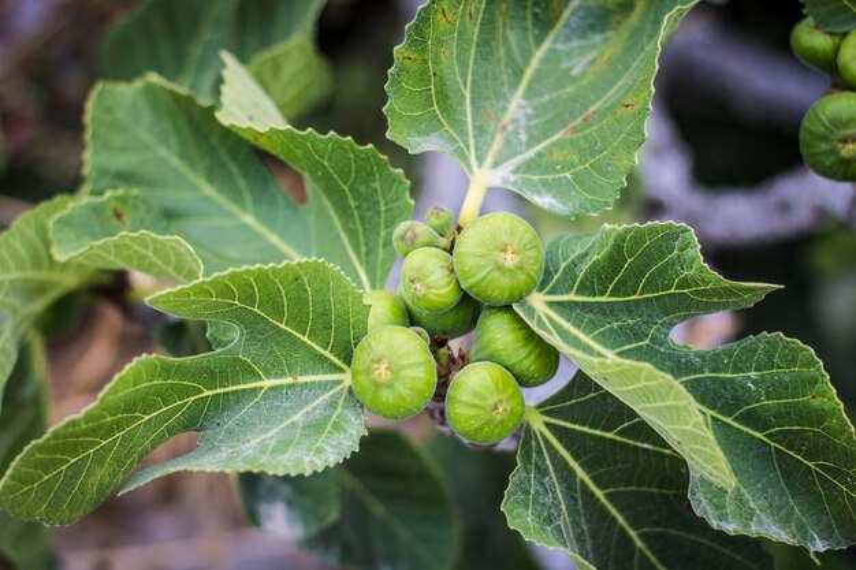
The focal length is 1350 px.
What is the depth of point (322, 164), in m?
0.478
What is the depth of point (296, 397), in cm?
43.0
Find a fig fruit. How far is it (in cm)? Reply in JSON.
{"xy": [394, 372], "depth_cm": 41.0}
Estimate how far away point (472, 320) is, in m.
0.452
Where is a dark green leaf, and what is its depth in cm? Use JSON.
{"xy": [238, 186], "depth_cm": 53.2}
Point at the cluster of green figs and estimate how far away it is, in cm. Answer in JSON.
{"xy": [447, 312], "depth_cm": 44.0}
